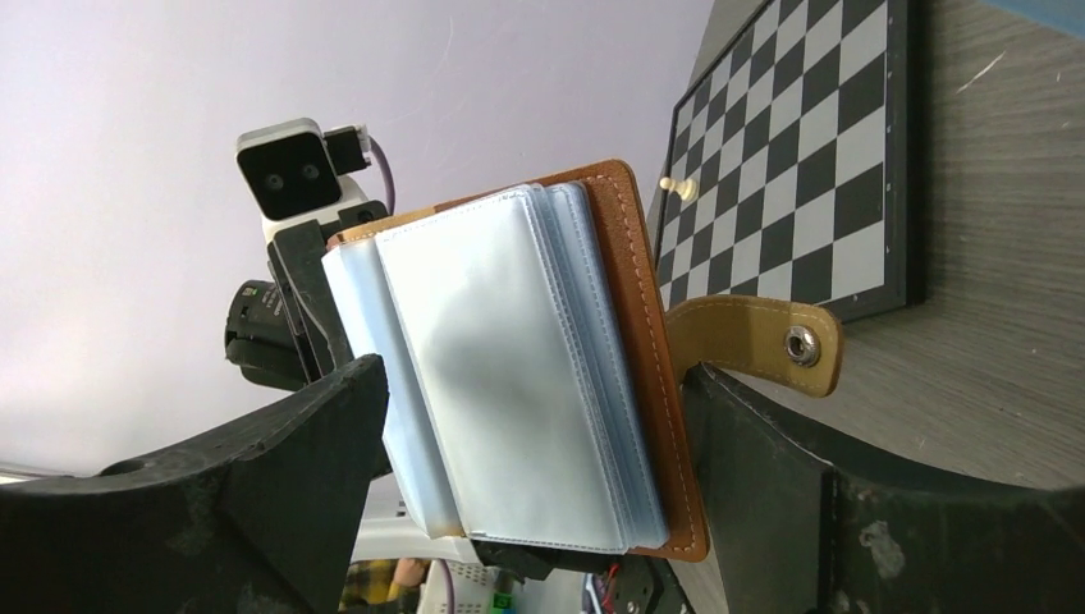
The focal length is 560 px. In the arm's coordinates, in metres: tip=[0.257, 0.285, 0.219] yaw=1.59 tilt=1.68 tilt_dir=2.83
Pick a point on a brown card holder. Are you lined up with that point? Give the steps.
Brown card holder: at (728, 331)
Going straight down, the gripper lands at: (534, 371)
Error right in the picture ≈ 0.029 m
Error up in the picture ≈ -0.003 m
Picture right, in the arm's axes = (cos(yaw), sin(yaw)) = (cos(1.59), sin(1.59)) = (-0.019, 1.000)
Picture up, in the arm's axes = (-sin(yaw), cos(yaw)) = (-1.000, -0.019)
Move = error right × picture right + error up × picture up = 0.029 × (-0.019, 1.000) + (-0.003) × (-1.000, -0.019) = (0.002, 0.029) m
New position = tip + move = (0.257, 0.285) + (0.002, 0.029) = (0.259, 0.314) m
Distance to move = √(0.002² + 0.029²) = 0.029 m
Lined up (within 0.02 m)? 0.029 ≥ 0.02, so no
